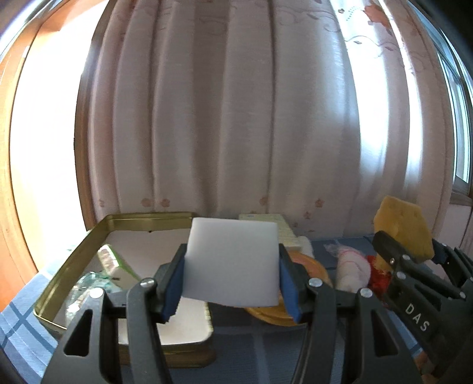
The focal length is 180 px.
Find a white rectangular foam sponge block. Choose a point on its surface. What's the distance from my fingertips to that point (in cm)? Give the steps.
Where the fingertips would meet: at (231, 249), depth ≈ 13.1 cm
White rectangular foam sponge block: at (232, 261), depth ≈ 9.5 cm
Forward = object depth - fingertip depth = 9.5 - 13.1 = -3.6 cm
Right of the fingertips ≈ 0.1 cm
Down from the fingertips ≈ -0.2 cm
Distance = sqrt(forward^2 + right^2 + down^2) = sqrt((-3.6)^2 + 0.1^2 + (-0.2)^2) = 3.6 cm
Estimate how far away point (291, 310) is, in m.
0.071
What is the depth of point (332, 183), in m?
0.319
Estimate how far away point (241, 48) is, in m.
0.230
